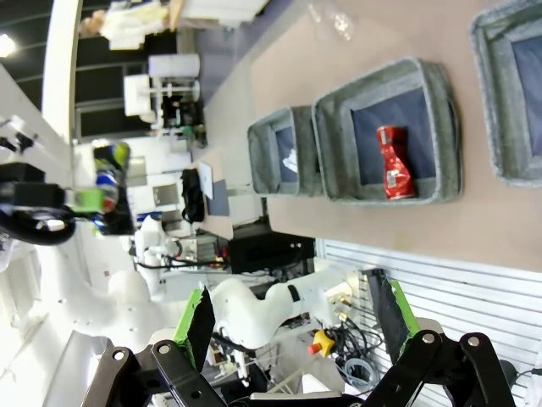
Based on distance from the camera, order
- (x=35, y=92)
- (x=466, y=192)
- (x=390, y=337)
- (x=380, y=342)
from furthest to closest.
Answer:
(x=35, y=92) > (x=380, y=342) > (x=466, y=192) > (x=390, y=337)

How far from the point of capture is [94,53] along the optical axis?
201.19 inches

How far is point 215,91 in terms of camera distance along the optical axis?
433.4 cm

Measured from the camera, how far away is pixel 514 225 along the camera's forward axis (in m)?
0.34

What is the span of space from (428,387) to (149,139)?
6233 millimetres

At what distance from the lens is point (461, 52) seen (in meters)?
0.37

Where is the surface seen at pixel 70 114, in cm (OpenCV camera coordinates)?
(-379.1, -184.8, 487.7)

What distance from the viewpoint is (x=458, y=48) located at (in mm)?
369

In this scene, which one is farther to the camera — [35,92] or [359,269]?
[35,92]

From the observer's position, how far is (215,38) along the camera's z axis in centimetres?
407.3

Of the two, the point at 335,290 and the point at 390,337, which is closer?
the point at 390,337

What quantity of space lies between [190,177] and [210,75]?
9.039 feet

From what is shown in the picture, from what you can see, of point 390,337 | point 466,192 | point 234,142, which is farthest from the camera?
point 234,142

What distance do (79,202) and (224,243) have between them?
5.803ft

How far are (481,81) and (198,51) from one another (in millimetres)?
5635

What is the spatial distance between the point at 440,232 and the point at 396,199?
9.9 centimetres

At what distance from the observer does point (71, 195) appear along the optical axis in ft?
0.95

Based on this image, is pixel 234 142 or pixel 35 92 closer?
pixel 234 142

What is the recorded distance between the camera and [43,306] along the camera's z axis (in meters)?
2.49

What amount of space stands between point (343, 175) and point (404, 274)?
1.049ft

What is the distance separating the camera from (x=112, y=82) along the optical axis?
5.38 m

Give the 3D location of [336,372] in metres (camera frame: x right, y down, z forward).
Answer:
(0.558, 1.333, 2.303)

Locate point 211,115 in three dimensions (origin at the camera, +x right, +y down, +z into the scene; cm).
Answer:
(-90.3, -149.3, 462.7)
